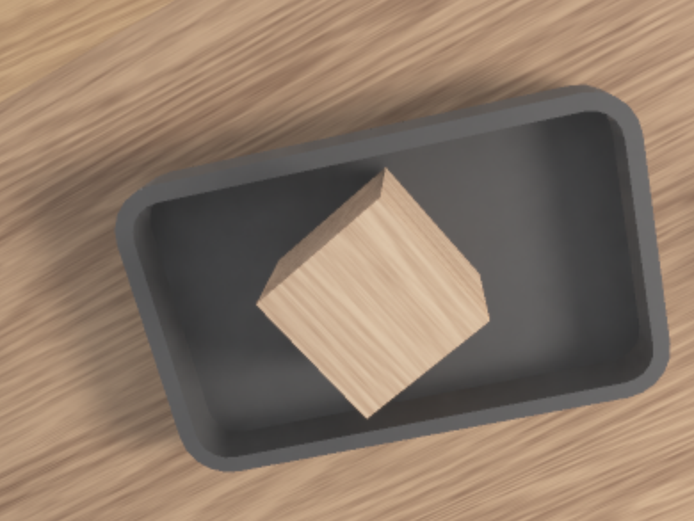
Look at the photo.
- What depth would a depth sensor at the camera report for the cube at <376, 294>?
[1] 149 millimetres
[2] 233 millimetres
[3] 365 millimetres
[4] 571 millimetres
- 2
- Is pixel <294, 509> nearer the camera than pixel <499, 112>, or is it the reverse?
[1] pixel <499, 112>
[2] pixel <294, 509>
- 1
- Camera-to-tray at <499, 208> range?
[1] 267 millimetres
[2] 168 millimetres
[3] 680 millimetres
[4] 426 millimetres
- 1
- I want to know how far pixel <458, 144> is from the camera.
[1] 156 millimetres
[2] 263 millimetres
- 2
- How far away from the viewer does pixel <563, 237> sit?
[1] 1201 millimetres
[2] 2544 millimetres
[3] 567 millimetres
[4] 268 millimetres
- 4
